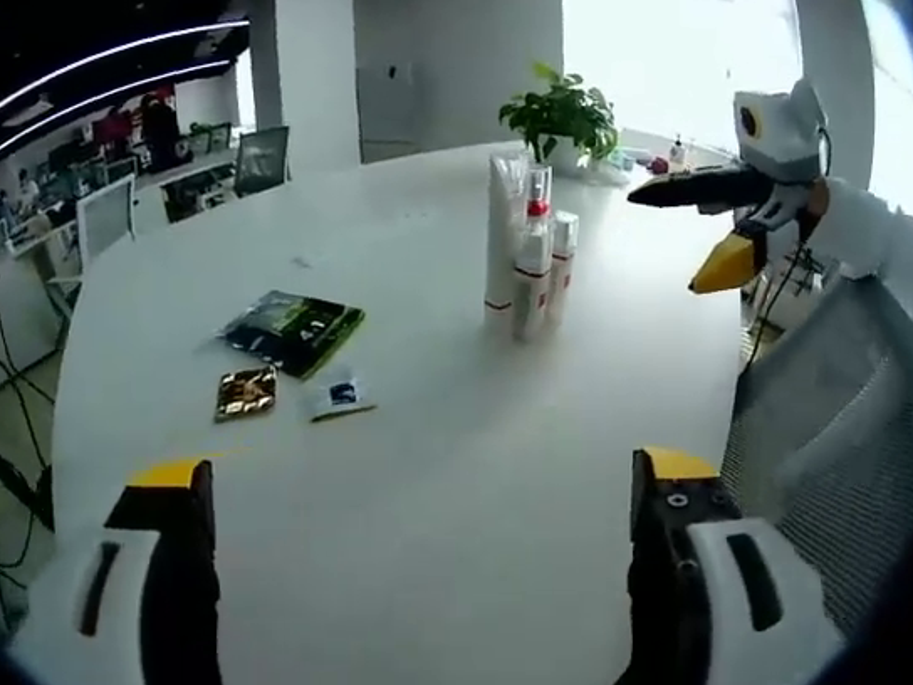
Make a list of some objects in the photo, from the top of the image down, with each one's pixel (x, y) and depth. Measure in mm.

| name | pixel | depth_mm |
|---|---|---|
| green potted plant | [568, 121] | 898 |
| gray mesh office chair | [220, 135] | 2949 |
| gray mesh office chair | [260, 163] | 1951 |
| black green packet | [294, 333] | 377 |
| small white packet | [338, 392] | 303 |
| brown gold square packet | [240, 393] | 298 |

